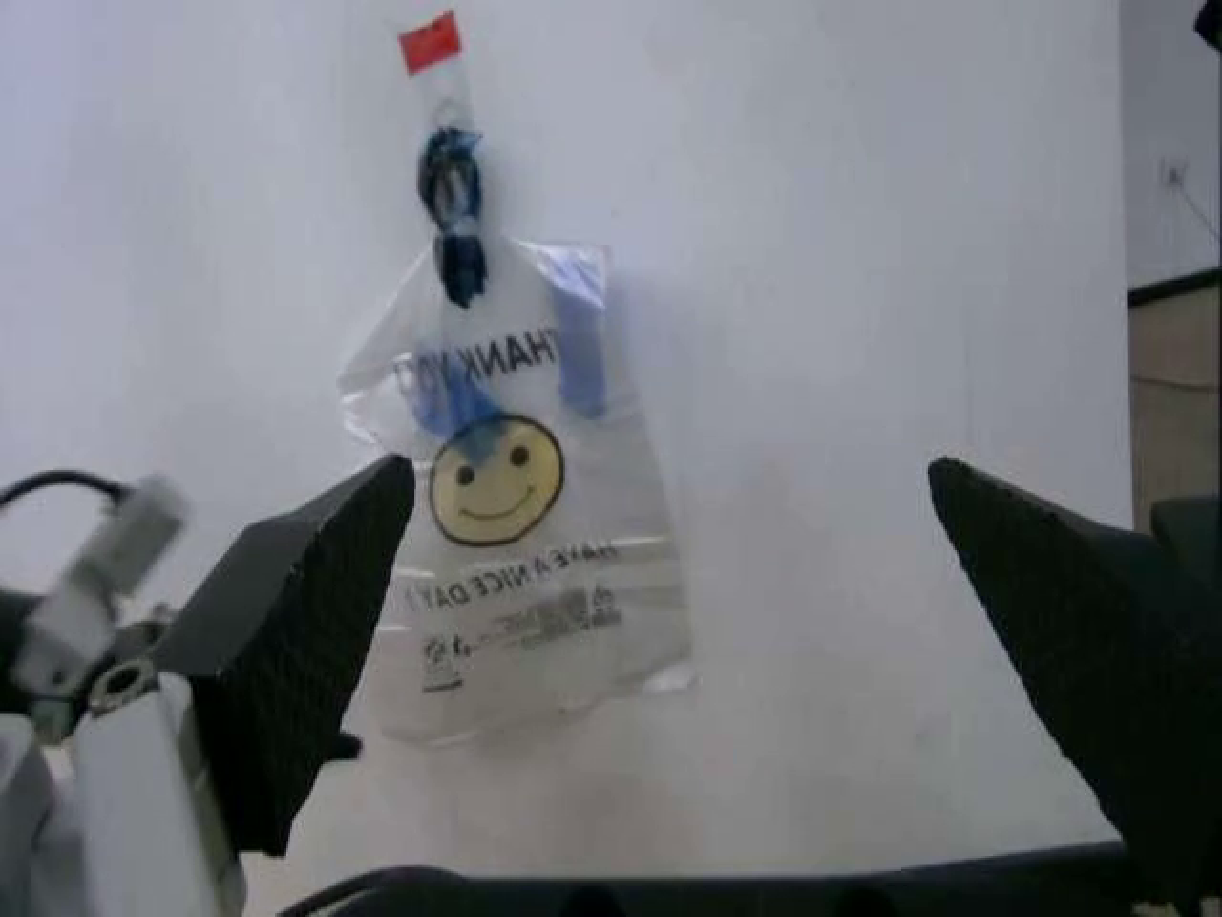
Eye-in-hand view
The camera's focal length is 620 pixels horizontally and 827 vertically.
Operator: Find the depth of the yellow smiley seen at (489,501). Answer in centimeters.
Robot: 55.1 centimeters.
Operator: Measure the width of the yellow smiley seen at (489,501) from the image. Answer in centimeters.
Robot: 11.7 centimeters.
